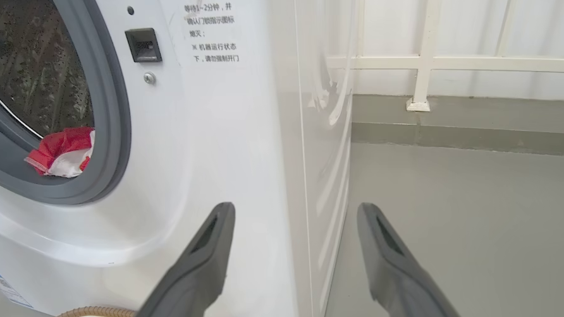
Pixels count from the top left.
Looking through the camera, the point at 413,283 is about 7 centimeters away.
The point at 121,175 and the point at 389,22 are 87 centimeters apart.
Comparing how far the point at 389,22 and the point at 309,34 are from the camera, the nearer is the point at 309,34.
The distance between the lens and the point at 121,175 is 29 centimeters.
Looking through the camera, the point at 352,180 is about 81 centimeters away.
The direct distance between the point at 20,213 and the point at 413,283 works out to 49 centimeters.
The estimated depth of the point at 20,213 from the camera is 39 centimeters.
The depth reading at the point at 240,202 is 23 centimeters.
